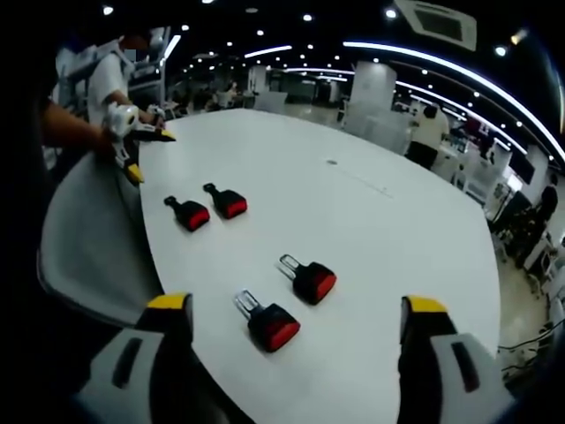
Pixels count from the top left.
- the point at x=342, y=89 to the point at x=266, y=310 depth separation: 4.784 metres
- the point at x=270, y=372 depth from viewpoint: 0.158 metres
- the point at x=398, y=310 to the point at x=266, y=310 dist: 0.205 metres
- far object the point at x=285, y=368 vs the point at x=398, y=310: the point at x=398, y=310
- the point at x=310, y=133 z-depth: 0.965 metres
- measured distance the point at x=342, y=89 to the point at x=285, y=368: 6.743 metres
